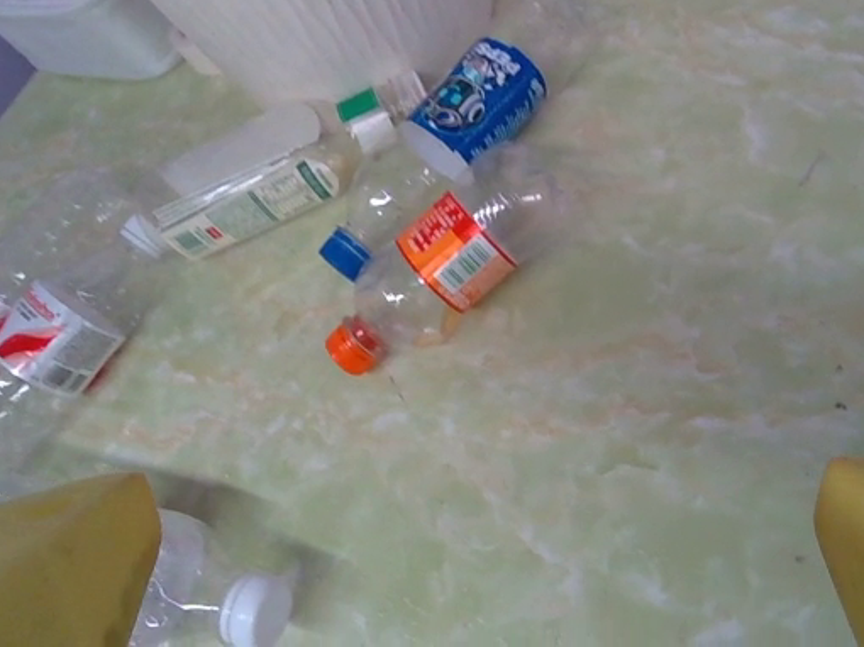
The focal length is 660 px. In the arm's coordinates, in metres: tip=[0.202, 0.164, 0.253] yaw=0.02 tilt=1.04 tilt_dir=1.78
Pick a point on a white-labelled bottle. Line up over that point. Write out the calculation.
White-labelled bottle: at (256, 190)
Spot straight below the gripper: (657, 610)
Error right in the picture ≈ -0.207 m
Error up in the picture ≈ 0.242 m
Picture right, in the arm's axes = (cos(yaw), sin(yaw)) = (cos(0.02), sin(0.02)) = (1.000, 0.020)
Picture up, in the arm's axes = (-sin(yaw), cos(yaw)) = (-0.020, 1.000)
Move = error right × picture right + error up × picture up = -0.207 × (1.000, 0.020) + 0.242 × (-0.020, 1.000) = (-0.212, 0.238) m
Goal = tip + move = (0.202, 0.164) + (-0.212, 0.238) = (-0.010, 0.402) m
Length of the move = √((-0.212)² + 0.238²) = 0.319 m
Lined up to begin with (within 0.02 m)? 0.319 ≥ 0.02, so no
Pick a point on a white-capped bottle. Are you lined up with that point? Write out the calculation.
White-capped bottle: at (216, 598)
Spot straight below the gripper: (657, 610)
Error right in the picture ≈ -0.205 m
Error up in the picture ≈ 0.011 m
Picture right, in the arm's axes = (cos(yaw), sin(yaw)) = (cos(0.02), sin(0.02)) = (1.000, 0.020)
Picture up, in the arm's axes = (-sin(yaw), cos(yaw)) = (-0.020, 1.000)
Move = error right × picture right + error up × picture up = -0.205 × (1.000, 0.020) + 0.011 × (-0.020, 1.000) = (-0.205, 0.007) m
Goal = tip + move = (0.202, 0.164) + (-0.205, 0.007) = (-0.003, 0.171) m
Length of the move = √((-0.205)² + 0.007²) = 0.205 m
Lined up (within 0.02 m)? 0.205 ≥ 0.02, so no
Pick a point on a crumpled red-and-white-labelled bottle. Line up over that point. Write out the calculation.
Crumpled red-and-white-labelled bottle: at (27, 332)
Spot straight below the gripper: (657, 610)
Error right in the picture ≈ -0.347 m
Error up in the picture ≈ 0.158 m
Picture right, in the arm's axes = (cos(yaw), sin(yaw)) = (cos(0.02), sin(0.02)) = (1.000, 0.020)
Picture up, in the arm's axes = (-sin(yaw), cos(yaw)) = (-0.020, 1.000)
Move = error right × picture right + error up × picture up = -0.347 × (1.000, 0.020) + 0.158 × (-0.020, 1.000) = (-0.350, 0.151) m
Goal = tip + move = (0.202, 0.164) + (-0.350, 0.151) = (-0.148, 0.315) m
Length of the move = √((-0.350)² + 0.151²) = 0.381 m
Lined up to begin with (within 0.02 m)? 0.381 ≥ 0.02, so no
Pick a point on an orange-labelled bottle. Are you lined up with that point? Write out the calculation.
Orange-labelled bottle: at (454, 253)
Spot straight below the gripper: (657, 610)
Error right in the picture ≈ -0.071 m
Error up in the picture ≈ 0.163 m
Picture right, in the arm's axes = (cos(yaw), sin(yaw)) = (cos(0.02), sin(0.02)) = (1.000, 0.020)
Picture up, in the arm's axes = (-sin(yaw), cos(yaw)) = (-0.020, 1.000)
Move = error right × picture right + error up × picture up = -0.071 × (1.000, 0.020) + 0.163 × (-0.020, 1.000) = (-0.074, 0.162) m
Goal = tip + move = (0.202, 0.164) + (-0.074, 0.162) = (0.128, 0.326) m
Length of the move = √((-0.074)² + 0.162²) = 0.178 m
Lined up (within 0.02 m)? 0.178 ≥ 0.02, so no
